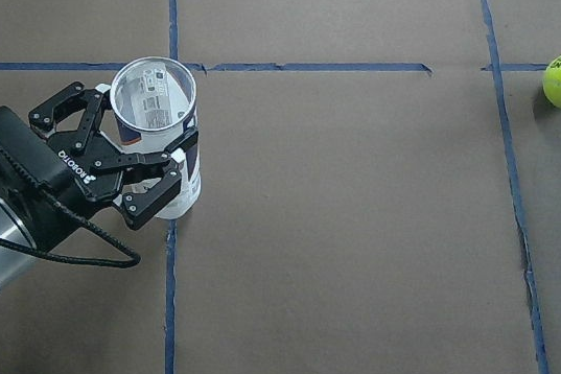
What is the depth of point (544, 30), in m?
0.922
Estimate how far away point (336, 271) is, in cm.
81.2
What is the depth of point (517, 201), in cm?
83.9
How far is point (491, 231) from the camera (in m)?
0.826
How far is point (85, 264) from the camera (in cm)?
80.1
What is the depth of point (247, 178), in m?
0.850
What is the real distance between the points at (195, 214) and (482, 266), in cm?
32.5
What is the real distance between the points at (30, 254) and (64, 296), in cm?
22.9
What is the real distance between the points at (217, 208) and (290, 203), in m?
0.084
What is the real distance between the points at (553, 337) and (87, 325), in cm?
50.2
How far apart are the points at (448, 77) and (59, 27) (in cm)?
48.7
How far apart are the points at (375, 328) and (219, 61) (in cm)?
36.1
